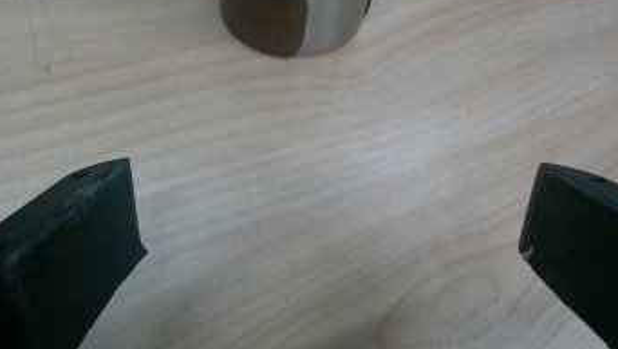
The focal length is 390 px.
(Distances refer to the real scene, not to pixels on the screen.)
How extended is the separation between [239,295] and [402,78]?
0.378ft

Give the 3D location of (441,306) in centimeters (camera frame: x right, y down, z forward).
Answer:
(4.1, 4.1, 12.6)

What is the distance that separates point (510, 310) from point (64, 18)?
0.682 feet

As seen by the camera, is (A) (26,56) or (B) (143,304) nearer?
(B) (143,304)

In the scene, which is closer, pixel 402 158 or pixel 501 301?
pixel 501 301

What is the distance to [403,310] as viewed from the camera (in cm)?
12.3

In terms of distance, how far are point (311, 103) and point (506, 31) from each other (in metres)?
0.116

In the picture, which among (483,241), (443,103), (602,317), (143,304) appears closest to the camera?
(602,317)

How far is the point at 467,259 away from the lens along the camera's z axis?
13.5cm

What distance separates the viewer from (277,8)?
147mm

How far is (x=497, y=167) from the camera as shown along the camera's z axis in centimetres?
15.7

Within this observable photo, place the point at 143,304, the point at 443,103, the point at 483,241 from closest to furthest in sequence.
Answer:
the point at 143,304 → the point at 483,241 → the point at 443,103

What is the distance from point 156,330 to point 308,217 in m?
0.057

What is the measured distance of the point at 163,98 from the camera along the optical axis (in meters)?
0.151

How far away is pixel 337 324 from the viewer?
0.389 feet

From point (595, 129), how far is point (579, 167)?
0.99 inches

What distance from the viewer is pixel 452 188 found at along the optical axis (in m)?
0.149

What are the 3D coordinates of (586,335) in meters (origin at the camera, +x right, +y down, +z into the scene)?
(0.087, 0.051, 0.128)

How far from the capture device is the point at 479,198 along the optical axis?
148 mm

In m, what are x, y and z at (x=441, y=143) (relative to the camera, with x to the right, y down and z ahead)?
(0.053, -0.012, 0.159)

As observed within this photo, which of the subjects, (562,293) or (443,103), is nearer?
(562,293)

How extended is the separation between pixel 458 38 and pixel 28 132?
0.190 m

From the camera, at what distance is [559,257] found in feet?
0.259
